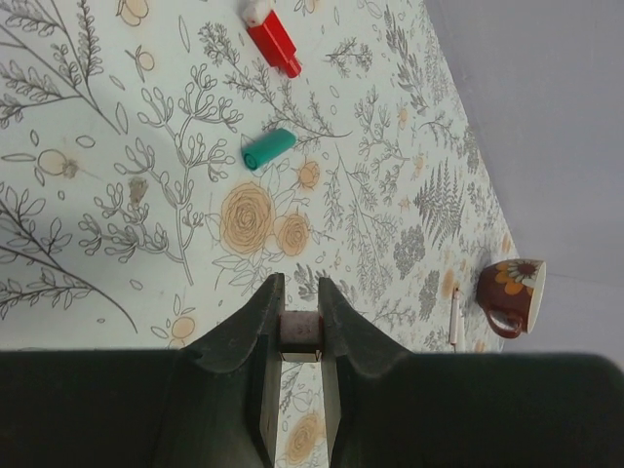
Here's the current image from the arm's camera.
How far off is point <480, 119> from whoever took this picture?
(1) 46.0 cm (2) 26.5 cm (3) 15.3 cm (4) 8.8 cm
(1) 46.0 cm
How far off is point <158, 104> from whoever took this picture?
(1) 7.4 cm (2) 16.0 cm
(2) 16.0 cm
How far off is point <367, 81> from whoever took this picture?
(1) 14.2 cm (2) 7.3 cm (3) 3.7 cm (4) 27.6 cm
(4) 27.6 cm
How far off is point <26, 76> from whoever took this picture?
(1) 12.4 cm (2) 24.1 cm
(1) 12.4 cm
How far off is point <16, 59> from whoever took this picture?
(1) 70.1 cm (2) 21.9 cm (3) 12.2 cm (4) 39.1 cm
(3) 12.2 cm
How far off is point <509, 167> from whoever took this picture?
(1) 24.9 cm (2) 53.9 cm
(2) 53.9 cm
